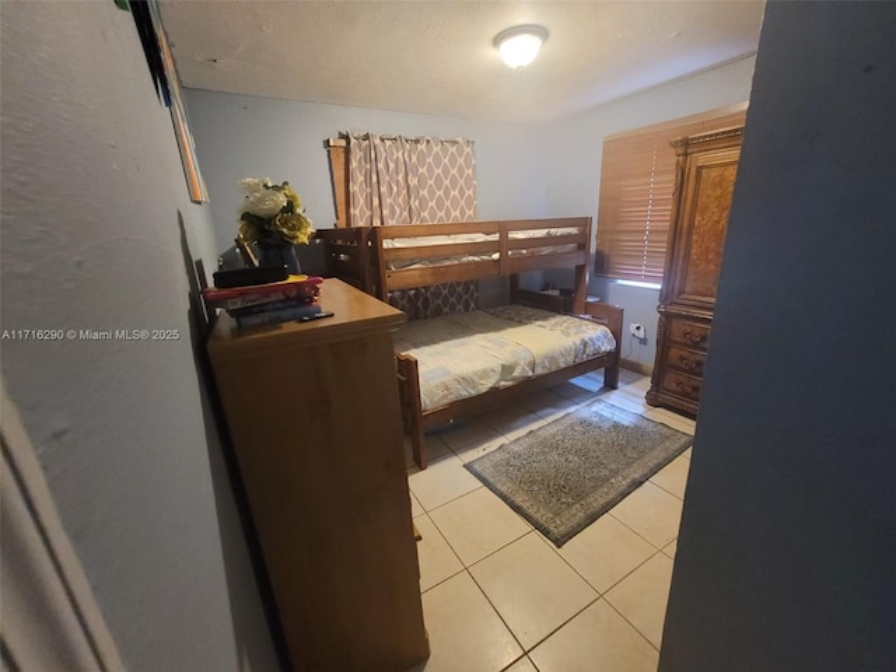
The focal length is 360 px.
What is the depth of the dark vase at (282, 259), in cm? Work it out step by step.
Edge pixels: (258, 257), (297, 257)
Real size: about 12.1 cm
Size in pixels = 297 - 258 = 39 px
Distance from the camera = focal length * real size / size in pixels = 360 * 12.1 / 39 = 111.7 cm
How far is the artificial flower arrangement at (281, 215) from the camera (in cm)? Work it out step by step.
Edge pixels: (239, 228), (314, 229)
Real size: about 22.4 cm
Size in pixels = sqrt((314 - 239)^2 + (229 - 228)^2) = 75 px
Distance from the camera = focal length * real size / size in pixels = 360 * 22.4 / 75 = 107.5 cm
